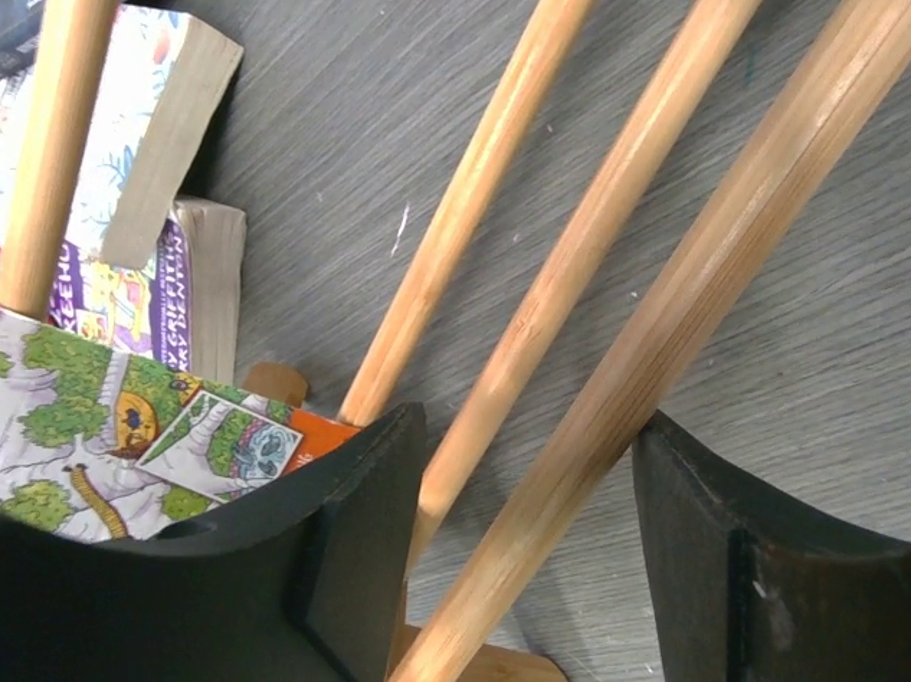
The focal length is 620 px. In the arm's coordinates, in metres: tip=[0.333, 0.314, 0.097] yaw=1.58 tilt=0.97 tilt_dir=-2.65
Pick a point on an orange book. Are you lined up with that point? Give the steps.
Orange book: pixel (94, 443)
Going straight down, the gripper lands at: (658, 385)
Error right in the picture ≈ -0.125 m
Error up in the picture ≈ -0.014 m
Picture right, in the arm's axes = (cos(yaw), sin(yaw)) = (cos(1.58), sin(1.58)) = (-0.009, 1.000)
Picture up, in the arm's axes = (-sin(yaw), cos(yaw)) = (-1.000, -0.009)
Move = error right × picture right + error up × picture up = -0.125 × (-0.009, 1.000) + (-0.014) × (-1.000, -0.009) = (0.015, -0.125) m
Goal = tip + move = (0.333, 0.314) + (0.015, -0.125) = (0.348, 0.189) m
Length of the move = √(0.015² + (-0.125)²) = 0.126 m
Lined up (within 0.02 m)? 0.126 ≥ 0.02, so no
